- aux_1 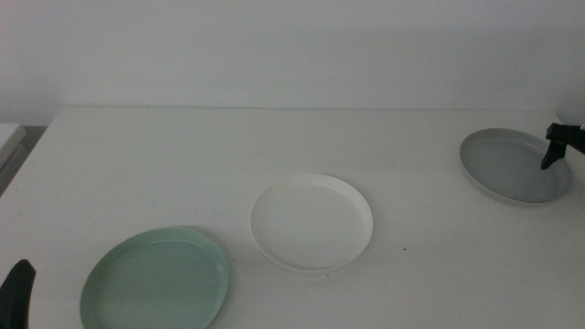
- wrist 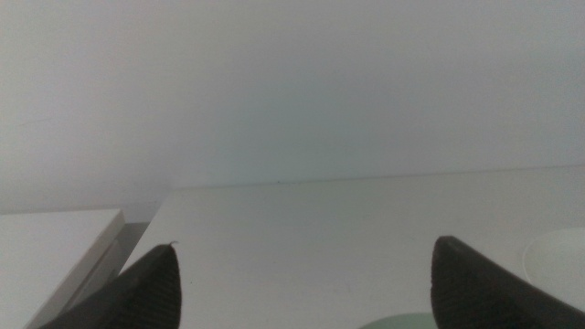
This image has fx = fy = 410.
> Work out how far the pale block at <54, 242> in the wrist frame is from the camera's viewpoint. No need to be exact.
~531 mm
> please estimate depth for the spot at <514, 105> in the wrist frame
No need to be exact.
~610 mm
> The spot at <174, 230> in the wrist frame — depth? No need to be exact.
~546 mm
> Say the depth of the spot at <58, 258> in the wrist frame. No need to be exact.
~493 mm
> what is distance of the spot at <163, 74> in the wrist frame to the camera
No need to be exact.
~596 mm
